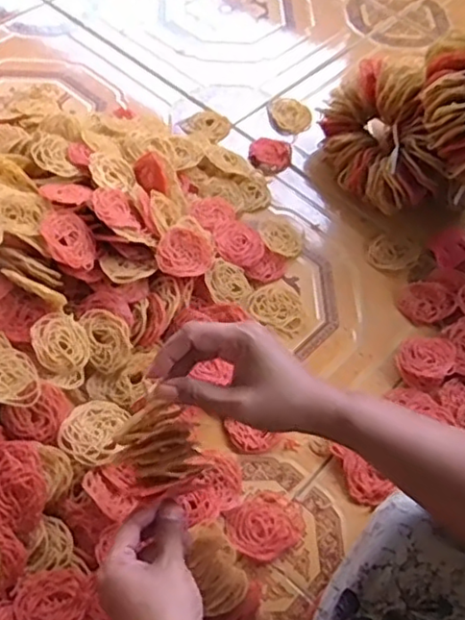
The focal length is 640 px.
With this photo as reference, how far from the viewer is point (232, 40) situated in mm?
1016

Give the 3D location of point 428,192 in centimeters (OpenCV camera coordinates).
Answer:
(23.3, -13.9, 76.5)

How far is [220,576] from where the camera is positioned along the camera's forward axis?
19.95 inches

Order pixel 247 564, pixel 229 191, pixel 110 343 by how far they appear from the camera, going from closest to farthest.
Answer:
pixel 247 564 < pixel 110 343 < pixel 229 191

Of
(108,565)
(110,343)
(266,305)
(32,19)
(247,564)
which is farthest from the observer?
(32,19)

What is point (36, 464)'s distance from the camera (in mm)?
555

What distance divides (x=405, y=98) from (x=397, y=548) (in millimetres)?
511

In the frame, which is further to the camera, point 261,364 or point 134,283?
point 134,283

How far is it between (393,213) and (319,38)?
390 millimetres

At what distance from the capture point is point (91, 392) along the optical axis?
637mm

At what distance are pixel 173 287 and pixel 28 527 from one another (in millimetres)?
276

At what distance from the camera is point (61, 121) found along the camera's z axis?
2.424 ft

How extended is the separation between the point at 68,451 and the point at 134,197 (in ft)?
0.926

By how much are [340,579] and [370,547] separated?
4.8cm

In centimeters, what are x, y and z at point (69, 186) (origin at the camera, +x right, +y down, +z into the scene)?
(-17.1, -13.0, 68.3)

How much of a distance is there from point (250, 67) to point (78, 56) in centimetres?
25.7

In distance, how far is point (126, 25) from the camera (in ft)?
3.395

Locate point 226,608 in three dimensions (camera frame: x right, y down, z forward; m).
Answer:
(-0.005, 0.234, 0.489)

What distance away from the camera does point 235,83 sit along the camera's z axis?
0.957 m

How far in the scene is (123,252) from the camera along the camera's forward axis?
68.9 centimetres

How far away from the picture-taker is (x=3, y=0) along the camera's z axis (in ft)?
3.460

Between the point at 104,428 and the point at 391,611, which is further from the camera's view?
the point at 104,428
